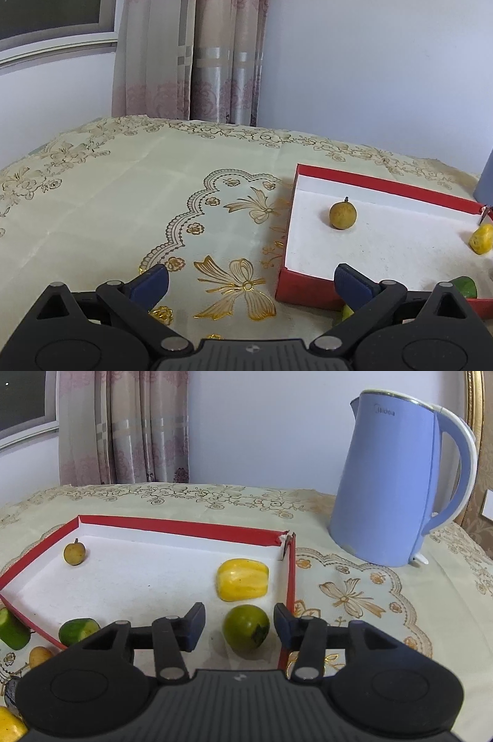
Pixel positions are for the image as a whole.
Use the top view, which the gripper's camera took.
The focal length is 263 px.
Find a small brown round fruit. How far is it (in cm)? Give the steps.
Pixel: (343, 213)
Opposite edges: (334, 203), (349, 228)
Span in pixels = sqrt((349 - 334)^2 + (228 - 203)^2) = 29 px
Physical span: about 3.0 cm
Depth = focal length * physical span / span in pixels = 263 * 3.0 / 29 = 27.2 cm
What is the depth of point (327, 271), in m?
0.218
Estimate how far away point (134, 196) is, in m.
0.296
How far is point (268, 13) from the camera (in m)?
1.021
